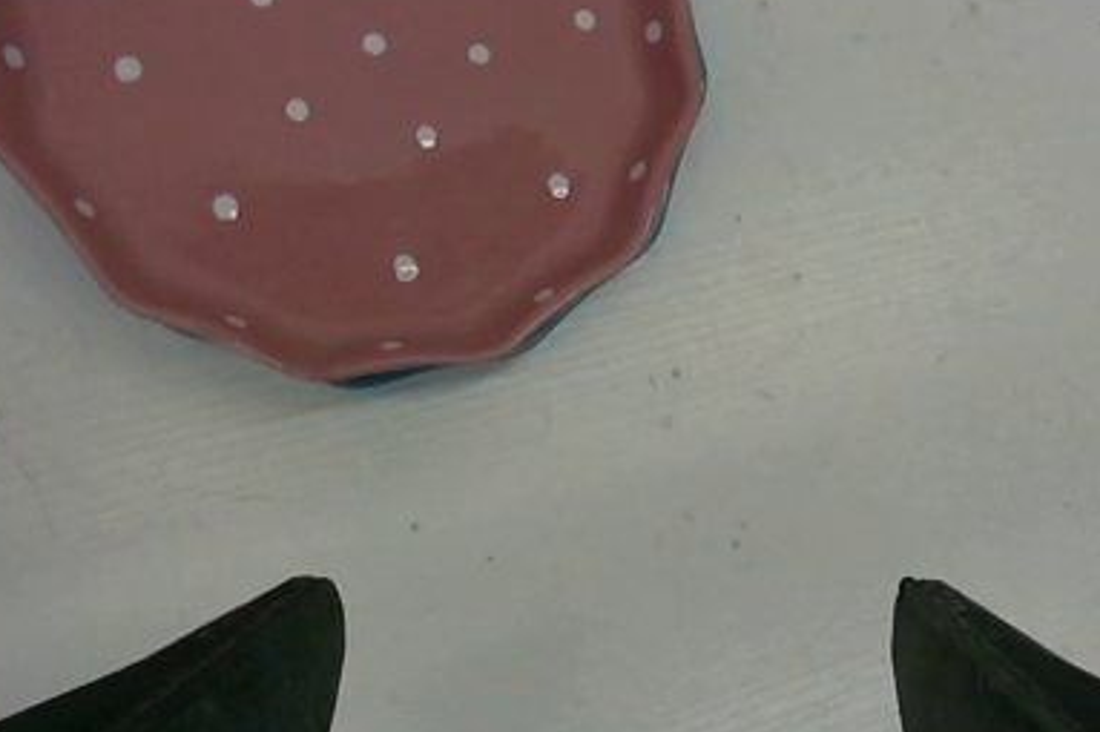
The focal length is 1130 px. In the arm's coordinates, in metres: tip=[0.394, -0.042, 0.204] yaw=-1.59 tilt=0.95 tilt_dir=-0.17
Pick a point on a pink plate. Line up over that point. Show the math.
Pink plate: at (334, 50)
Where the gripper would land: (506, 568)
Error right in the image ≈ -0.051 m
Error up in the image ≈ 0.145 m
Image right, in the arm's axes = (cos(yaw), sin(yaw)) = (cos(-1.59), sin(-1.59)) = (-0.019, -1.000)
Image up, in the arm's axes = (-sin(yaw), cos(yaw)) = (1.000, -0.019)
Move = error right × image right + error up × image up = -0.051 × (-0.019, -1.000) + 0.145 × (1.000, -0.019) = (0.146, 0.048) m
Target = tip + move = (0.394, -0.042) + (0.146, 0.048) = (0.540, 0.006) m
Length of the move = √(0.146² + 0.048²) = 0.154 m
Lined up already (within 0.02 m)? 0.154 ≥ 0.02, so no
